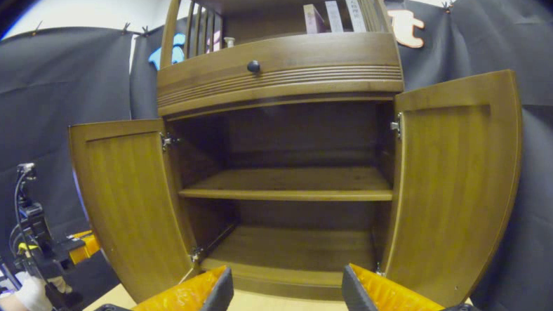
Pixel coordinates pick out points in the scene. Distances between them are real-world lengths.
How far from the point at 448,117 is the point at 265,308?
0.667 m

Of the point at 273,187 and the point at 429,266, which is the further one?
the point at 273,187

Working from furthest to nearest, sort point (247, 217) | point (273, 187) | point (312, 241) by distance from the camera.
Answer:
point (247, 217)
point (312, 241)
point (273, 187)

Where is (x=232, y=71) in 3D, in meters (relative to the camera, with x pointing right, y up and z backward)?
(-0.098, 0.213, -0.460)

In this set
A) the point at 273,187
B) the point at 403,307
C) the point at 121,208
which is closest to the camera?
the point at 403,307

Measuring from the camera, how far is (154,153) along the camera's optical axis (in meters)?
0.509

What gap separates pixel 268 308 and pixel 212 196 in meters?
0.401

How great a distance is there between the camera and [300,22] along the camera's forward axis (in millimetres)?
776

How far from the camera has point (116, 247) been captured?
0.371 metres

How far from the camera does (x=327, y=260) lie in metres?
0.615

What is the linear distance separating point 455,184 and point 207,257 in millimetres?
754

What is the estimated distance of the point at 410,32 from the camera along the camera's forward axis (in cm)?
80.0

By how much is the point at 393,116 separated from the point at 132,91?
1.260m

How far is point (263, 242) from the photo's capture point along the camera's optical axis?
0.771 meters

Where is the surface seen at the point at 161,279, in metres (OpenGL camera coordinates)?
(-0.335, -0.379, -0.475)

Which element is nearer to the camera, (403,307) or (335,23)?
(403,307)

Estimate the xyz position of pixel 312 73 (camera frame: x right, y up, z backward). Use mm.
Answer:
(69, 187, -414)

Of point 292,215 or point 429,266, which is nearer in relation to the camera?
point 429,266

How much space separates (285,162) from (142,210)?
531mm

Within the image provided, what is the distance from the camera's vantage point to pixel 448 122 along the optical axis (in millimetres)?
210

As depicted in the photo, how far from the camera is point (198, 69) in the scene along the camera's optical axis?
482 mm

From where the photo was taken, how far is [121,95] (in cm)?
95.4

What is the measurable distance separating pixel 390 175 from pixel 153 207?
59.3 centimetres
